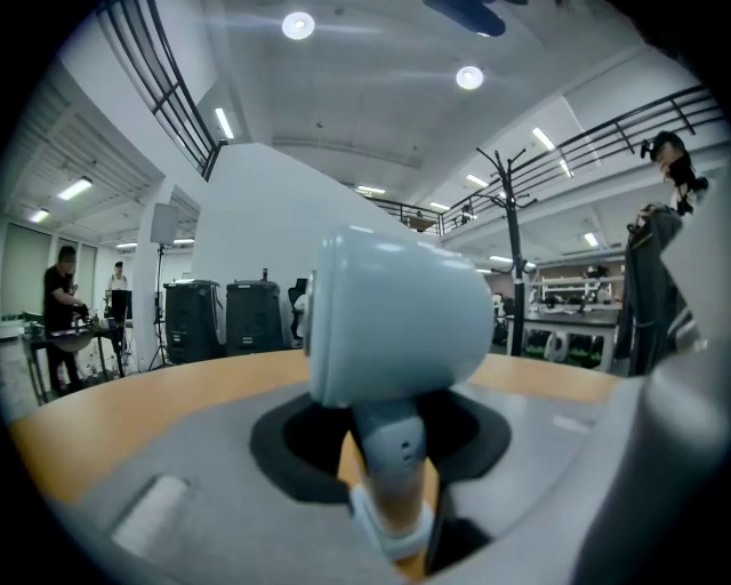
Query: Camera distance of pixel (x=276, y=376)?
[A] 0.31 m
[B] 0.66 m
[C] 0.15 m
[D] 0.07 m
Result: [A] 0.31 m
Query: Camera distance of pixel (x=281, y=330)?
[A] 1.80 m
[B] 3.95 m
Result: [A] 1.80 m
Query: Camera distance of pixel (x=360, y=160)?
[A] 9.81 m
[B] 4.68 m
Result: [B] 4.68 m
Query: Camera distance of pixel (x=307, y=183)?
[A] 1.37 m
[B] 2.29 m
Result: [B] 2.29 m
